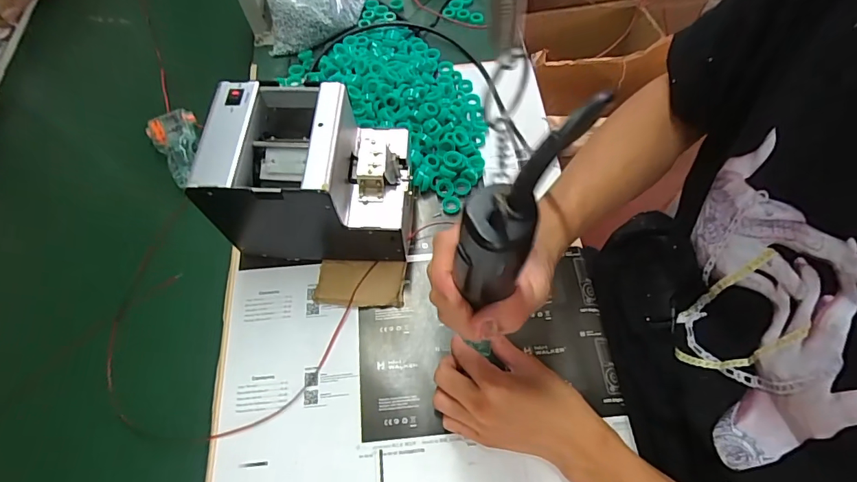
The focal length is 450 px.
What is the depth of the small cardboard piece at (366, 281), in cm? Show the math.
Opposite edges: (317, 282), (404, 284)
Physical size ≈ 9.6 cm
Apparent size = √((404 - 317)² + (284 - 282)²) = 87 px
Depth = focal length × physical size / apparent size = 450 × 9.6 / 87 = 49.7 cm
